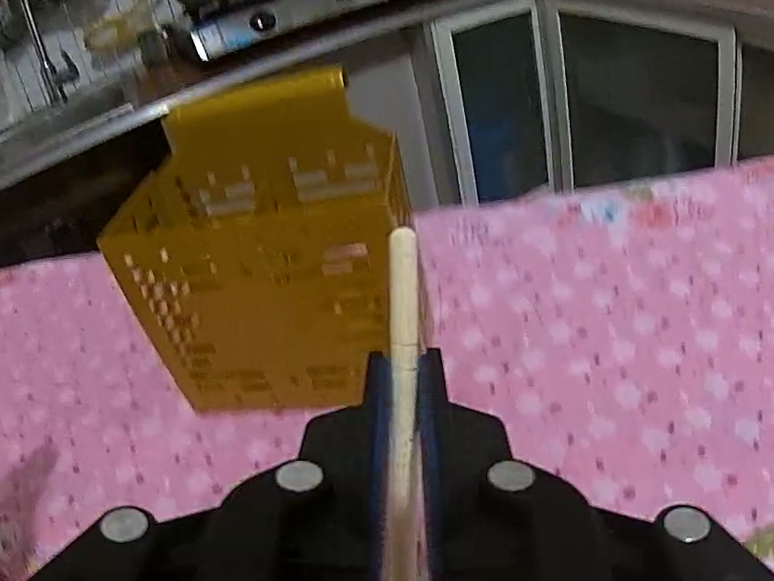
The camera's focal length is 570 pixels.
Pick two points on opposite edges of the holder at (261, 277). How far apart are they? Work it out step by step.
Actual size ≈ 18.1 cm
Edge pixels: (223, 95), (298, 408)
Apparent size = √((298 - 223)² + (408 - 95)²) = 322 px
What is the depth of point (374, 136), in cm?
30.4
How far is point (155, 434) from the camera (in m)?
0.308
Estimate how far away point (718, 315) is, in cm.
30.4
